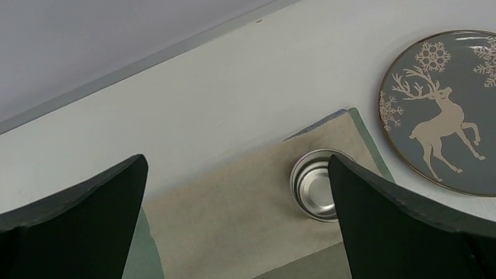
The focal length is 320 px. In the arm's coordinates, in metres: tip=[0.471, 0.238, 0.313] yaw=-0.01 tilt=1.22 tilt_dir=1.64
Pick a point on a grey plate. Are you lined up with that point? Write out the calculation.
Grey plate: at (440, 94)
Spot straight below the gripper: (287, 211)
Gap right in the image ≈ 0.205 m
Gap up in the image ≈ 0.143 m
Image right, in the arm's axes = (cos(yaw), sin(yaw)) = (cos(-0.01), sin(-0.01)) = (1.000, -0.010)
Image up, in the arm's axes = (-sin(yaw), cos(yaw)) = (0.010, 1.000)
Move = gap right × image right + gap up × image up = 0.205 × (1.000, -0.010) + 0.143 × (0.010, 1.000) = (0.206, 0.141) m
Goal = tip + move = (0.471, 0.238) + (0.206, 0.141) = (0.677, 0.379) m
Distance to move = √(0.206² + 0.141²) = 0.250 m
Lined up (within 0.02 m)? 0.250 ≥ 0.02, so no
